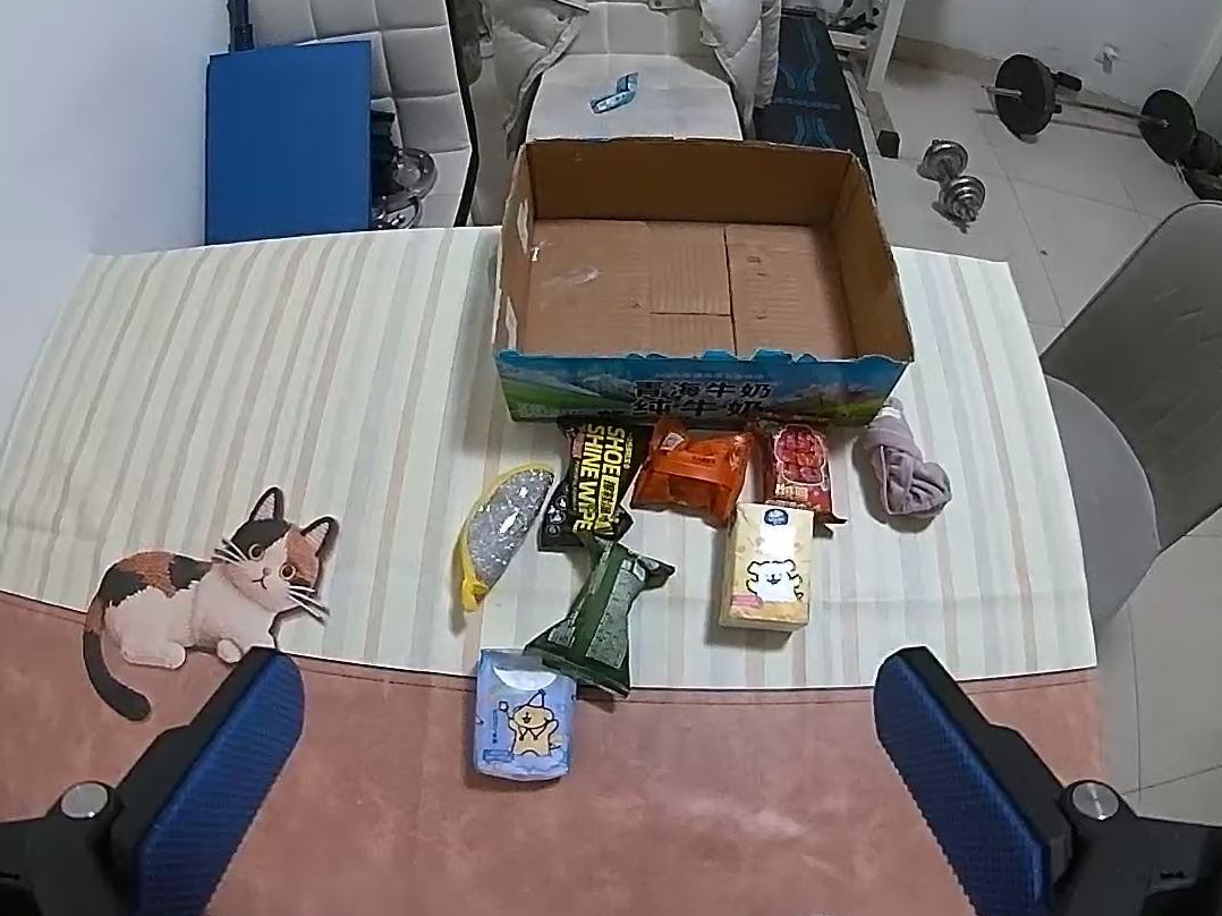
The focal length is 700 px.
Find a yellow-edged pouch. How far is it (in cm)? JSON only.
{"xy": [499, 531], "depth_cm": 52.4}
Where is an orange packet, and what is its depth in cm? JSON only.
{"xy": [692, 466], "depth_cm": 53.4}
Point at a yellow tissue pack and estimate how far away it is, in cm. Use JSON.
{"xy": [764, 581], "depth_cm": 48.7}
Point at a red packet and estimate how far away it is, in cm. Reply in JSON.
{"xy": [802, 466], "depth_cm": 53.9}
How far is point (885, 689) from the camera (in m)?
0.109
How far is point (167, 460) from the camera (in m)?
0.590
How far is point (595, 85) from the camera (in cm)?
125.3
